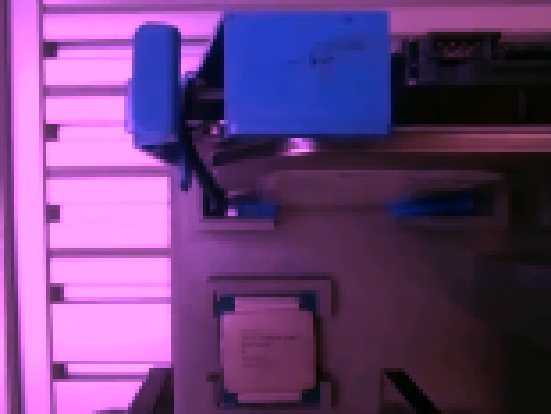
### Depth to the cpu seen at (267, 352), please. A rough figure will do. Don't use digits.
Two hundred fourteen millimetres

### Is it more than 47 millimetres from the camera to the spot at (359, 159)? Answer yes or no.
Yes

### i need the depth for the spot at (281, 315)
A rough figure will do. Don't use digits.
Two hundred seventeen millimetres

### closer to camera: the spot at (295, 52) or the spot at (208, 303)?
The spot at (295, 52)

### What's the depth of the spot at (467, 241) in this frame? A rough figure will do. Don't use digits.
Two hundred thirty-three millimetres

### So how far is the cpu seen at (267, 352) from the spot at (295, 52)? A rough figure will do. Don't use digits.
One hundred sixty-five millimetres

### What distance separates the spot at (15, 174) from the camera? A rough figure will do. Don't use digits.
Two hundred thirty-two millimetres

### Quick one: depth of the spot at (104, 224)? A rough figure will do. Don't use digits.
Two hundred thirty-three millimetres

